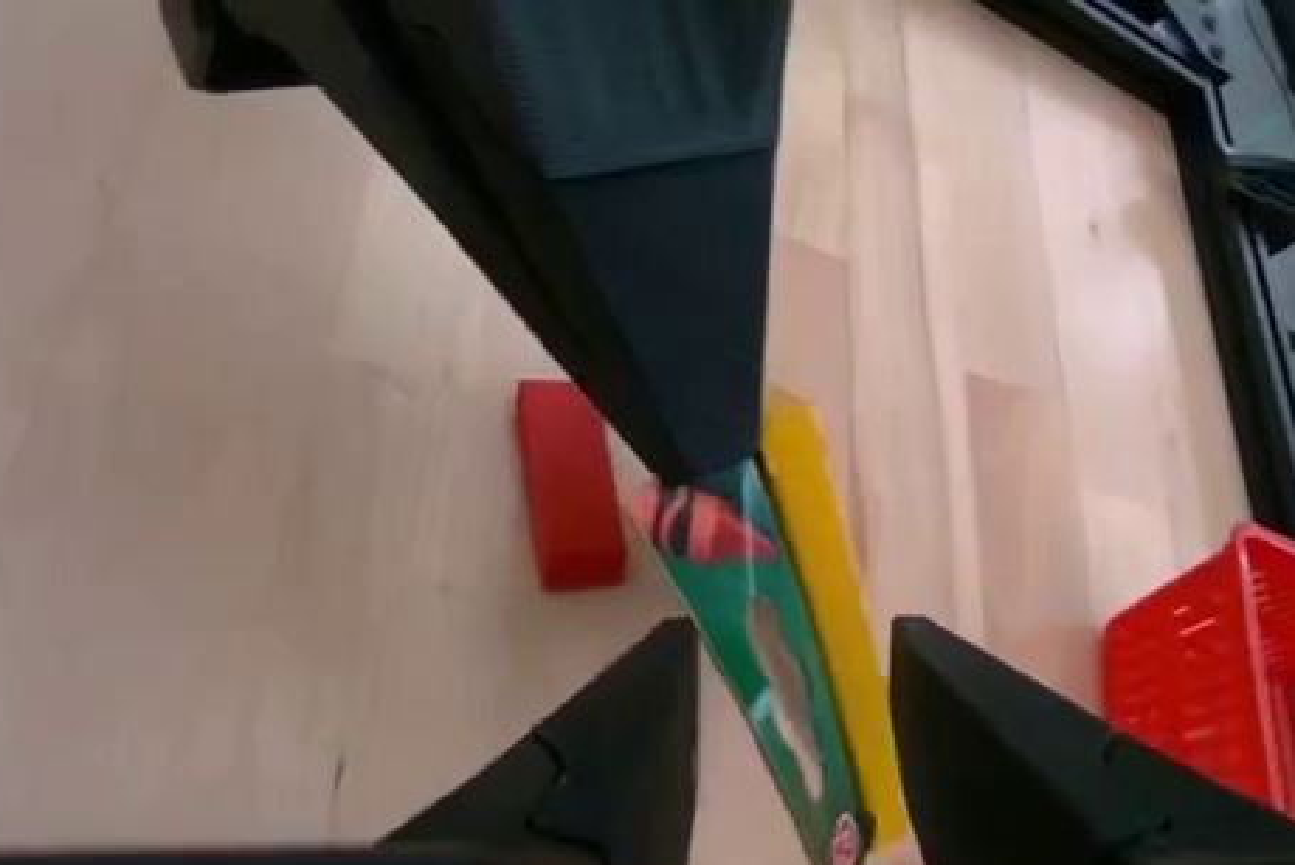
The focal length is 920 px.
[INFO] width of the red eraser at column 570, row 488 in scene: 22mm
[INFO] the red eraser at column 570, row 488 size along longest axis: 51mm
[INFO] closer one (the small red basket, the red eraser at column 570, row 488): the red eraser
